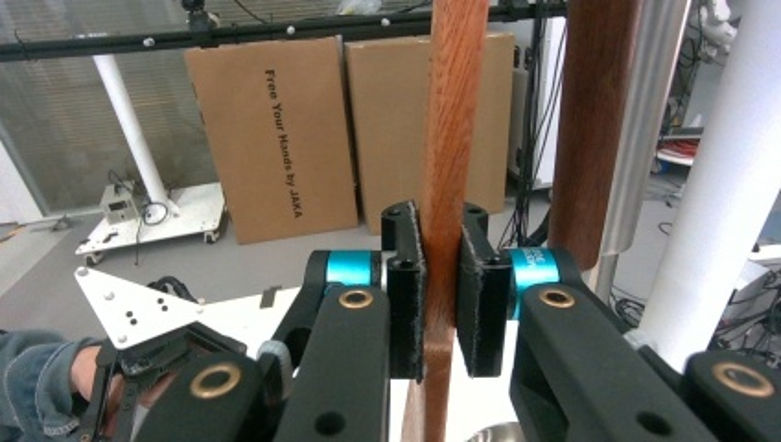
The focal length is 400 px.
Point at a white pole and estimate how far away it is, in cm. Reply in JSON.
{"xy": [734, 186], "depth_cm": 10.2}
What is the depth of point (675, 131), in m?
2.562
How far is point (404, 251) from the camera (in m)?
0.084
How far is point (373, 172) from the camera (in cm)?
195.0
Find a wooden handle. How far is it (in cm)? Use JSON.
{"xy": [601, 21], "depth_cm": 10.0}
